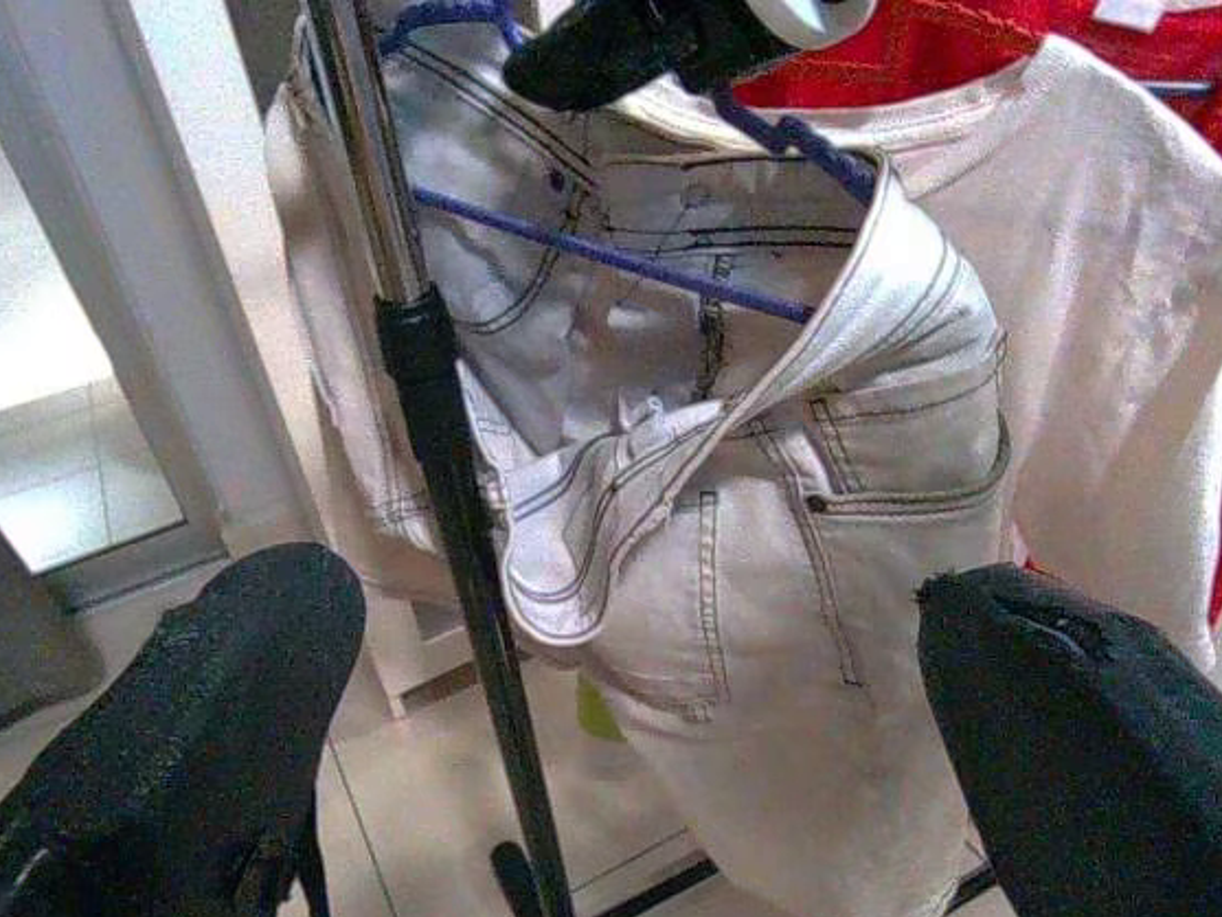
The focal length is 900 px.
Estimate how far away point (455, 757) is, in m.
1.019
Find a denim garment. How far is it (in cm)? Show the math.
Location: (729, 488)
Opposite edges: (498, 526), (996, 410)
Apparent span = √((996 - 498)² + (526 - 410)²) = 511 px
Real span ≈ 21.7 cm
Depth = focal length · real span / apparent span = 900 · 21.7 / 511 = 38.2 cm
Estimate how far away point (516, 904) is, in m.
0.880
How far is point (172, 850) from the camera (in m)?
0.064
